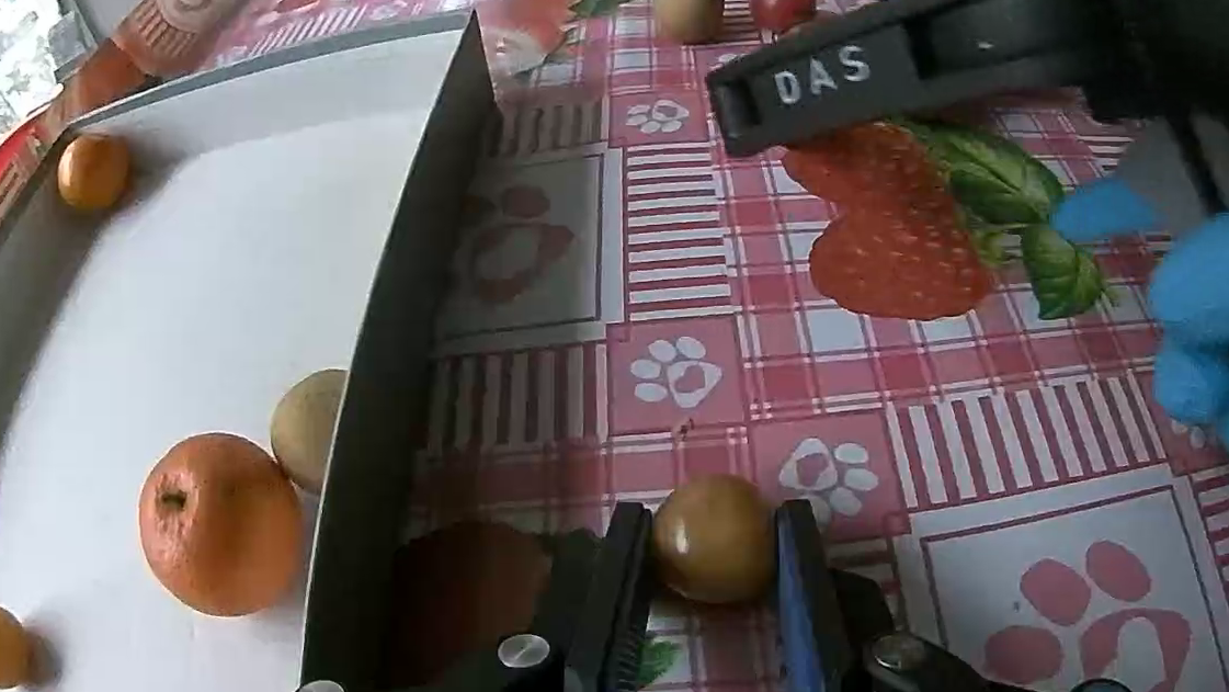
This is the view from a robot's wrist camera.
[INFO] the small brownish fruit compared to the white tray, nearer: the small brownish fruit
[INFO] the small brownish fruit real width: 0.8 inches
[INFO] 3D distance between the small brownish fruit @ (714,537) and the white tray @ (160,302): 7.6 inches
